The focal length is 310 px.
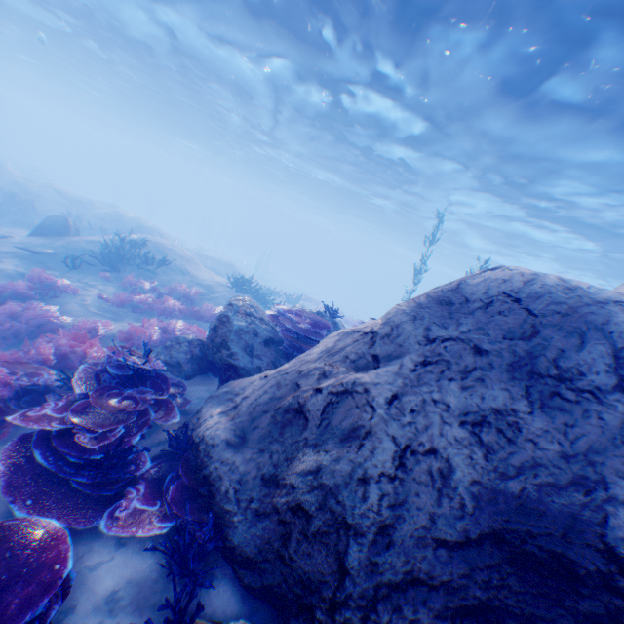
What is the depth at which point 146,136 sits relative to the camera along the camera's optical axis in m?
48.3

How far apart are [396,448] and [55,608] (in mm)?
3247

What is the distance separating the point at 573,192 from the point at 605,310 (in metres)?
15.3

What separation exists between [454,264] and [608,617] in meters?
51.2

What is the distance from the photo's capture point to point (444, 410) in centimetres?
330

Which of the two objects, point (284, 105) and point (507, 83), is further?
point (284, 105)

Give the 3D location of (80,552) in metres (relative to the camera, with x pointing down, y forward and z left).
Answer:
(2.52, 3.27, 2.43)

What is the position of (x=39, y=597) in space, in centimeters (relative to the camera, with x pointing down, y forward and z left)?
(221, 242, 212)

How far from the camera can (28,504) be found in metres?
3.29

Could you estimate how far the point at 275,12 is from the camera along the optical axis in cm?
1098

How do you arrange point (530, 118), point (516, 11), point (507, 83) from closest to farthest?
point (516, 11) → point (507, 83) → point (530, 118)

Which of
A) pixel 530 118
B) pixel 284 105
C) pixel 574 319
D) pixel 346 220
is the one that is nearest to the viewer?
pixel 574 319

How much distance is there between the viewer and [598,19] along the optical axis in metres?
7.09

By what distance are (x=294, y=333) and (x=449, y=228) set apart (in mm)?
27827

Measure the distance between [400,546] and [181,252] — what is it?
1567 centimetres

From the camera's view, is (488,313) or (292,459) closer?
(292,459)

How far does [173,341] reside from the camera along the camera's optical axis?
686 cm

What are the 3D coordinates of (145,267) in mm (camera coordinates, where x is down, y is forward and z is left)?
(-1917, 13484, 7185)

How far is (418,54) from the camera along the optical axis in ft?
33.5

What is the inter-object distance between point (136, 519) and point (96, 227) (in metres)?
22.6

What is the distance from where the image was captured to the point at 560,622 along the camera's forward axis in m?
2.71

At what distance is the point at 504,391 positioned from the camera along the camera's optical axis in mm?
3305

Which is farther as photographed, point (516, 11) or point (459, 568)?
point (516, 11)
